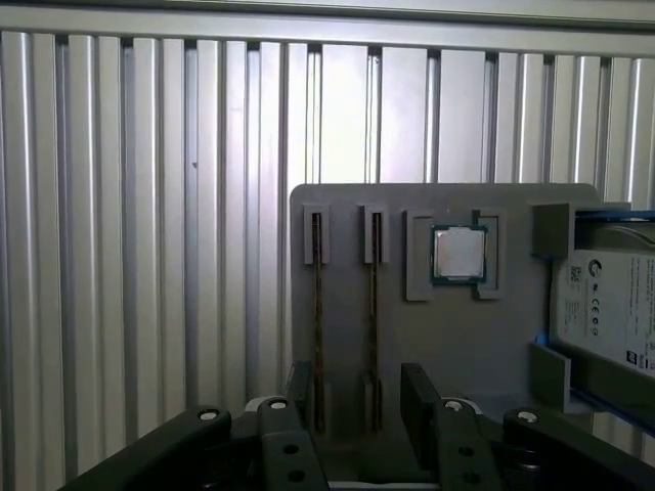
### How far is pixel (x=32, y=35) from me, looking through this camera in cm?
25.2 cm

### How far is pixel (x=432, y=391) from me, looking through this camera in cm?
12.3 cm

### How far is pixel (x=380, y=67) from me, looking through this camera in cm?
26.5 cm

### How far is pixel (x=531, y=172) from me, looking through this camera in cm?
27.1 cm

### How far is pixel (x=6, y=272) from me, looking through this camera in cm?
25.9 cm

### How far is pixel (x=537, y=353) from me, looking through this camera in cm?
26.4 cm

